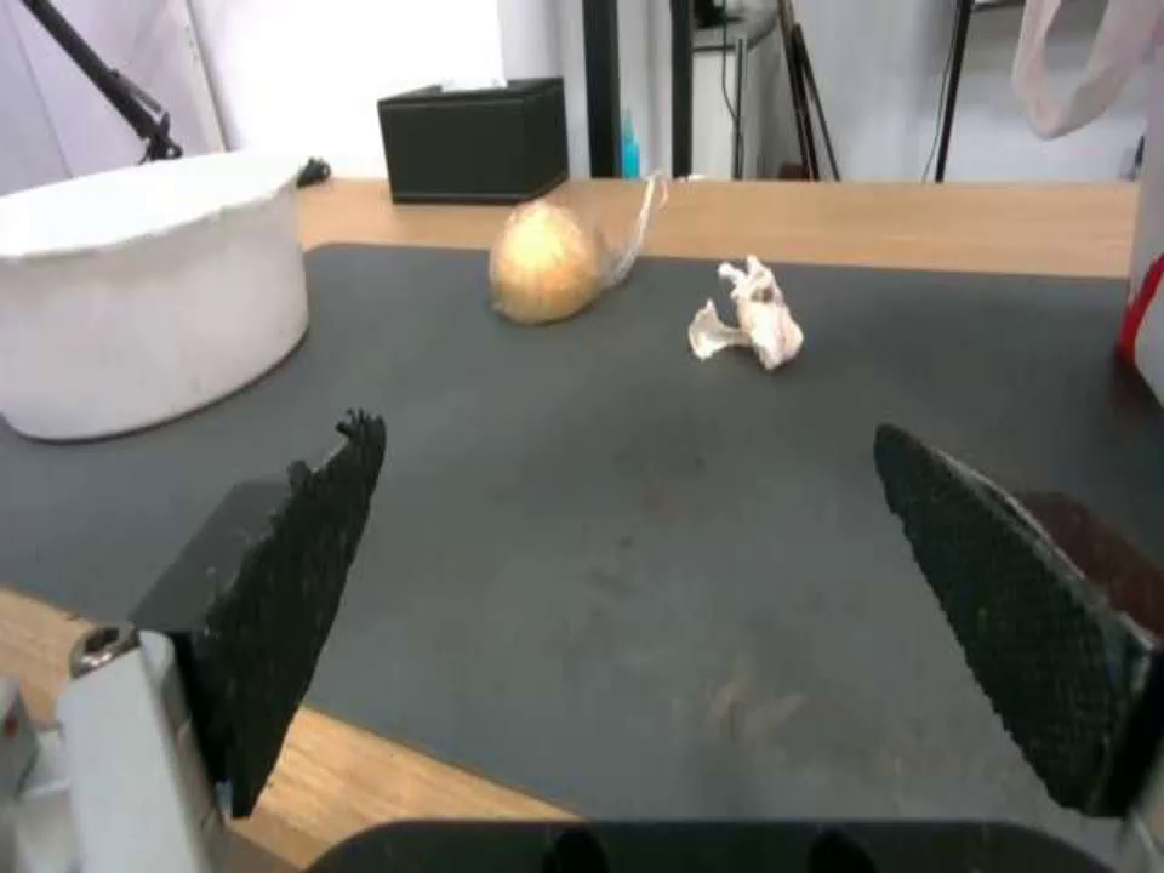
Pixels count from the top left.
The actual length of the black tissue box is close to 227 mm.
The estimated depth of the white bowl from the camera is 330 mm.
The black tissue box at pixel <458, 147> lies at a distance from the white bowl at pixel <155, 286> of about 428 mm.
